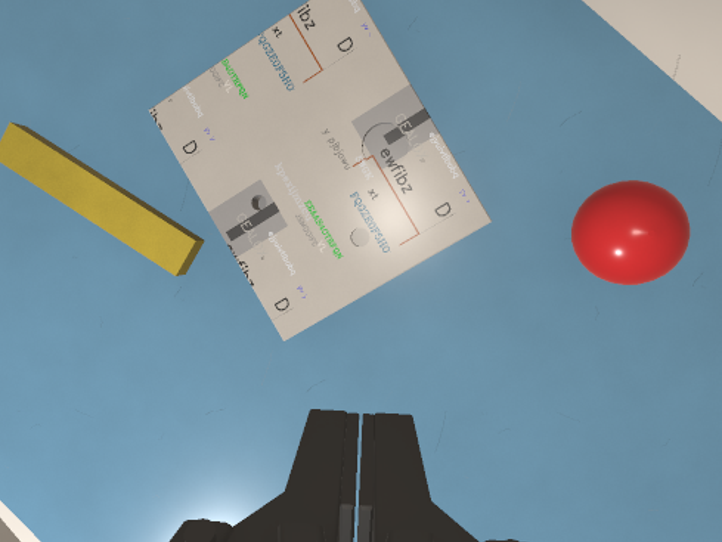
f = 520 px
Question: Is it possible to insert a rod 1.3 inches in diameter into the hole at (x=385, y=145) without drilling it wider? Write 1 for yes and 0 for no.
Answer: 0

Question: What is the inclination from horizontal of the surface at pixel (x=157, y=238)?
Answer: around 0 degrees

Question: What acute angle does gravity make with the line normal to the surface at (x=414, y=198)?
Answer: around 0 degrees

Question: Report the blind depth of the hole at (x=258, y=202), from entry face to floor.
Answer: around 0.4 inches

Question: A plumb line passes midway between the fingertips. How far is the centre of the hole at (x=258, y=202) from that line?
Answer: around 3.1 inches

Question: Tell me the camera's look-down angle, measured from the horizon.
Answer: around 83 degrees

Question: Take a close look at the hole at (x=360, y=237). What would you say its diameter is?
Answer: around 0.3 inches

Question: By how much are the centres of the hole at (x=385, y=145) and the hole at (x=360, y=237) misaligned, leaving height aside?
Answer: around 1.5 inches

